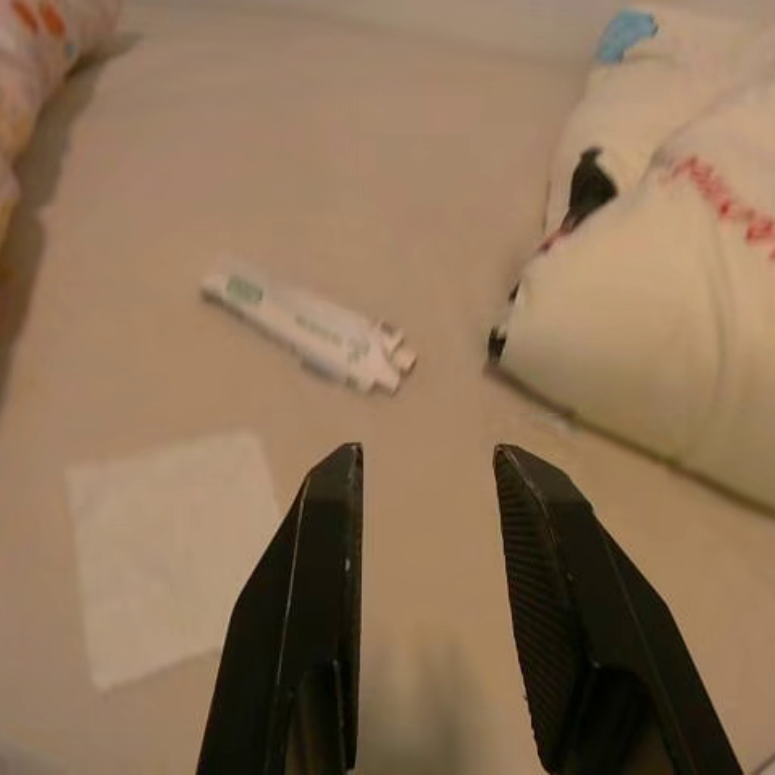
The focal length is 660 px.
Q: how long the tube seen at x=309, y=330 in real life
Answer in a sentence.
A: Based on the photo, the length of the tube seen at x=309, y=330 is estimated at 14.5 cm.
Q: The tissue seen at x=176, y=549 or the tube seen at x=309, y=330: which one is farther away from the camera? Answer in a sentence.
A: Comparing the tissue seen at x=176, y=549 with the tube seen at x=309, y=330, the object at greater depth is the tube.
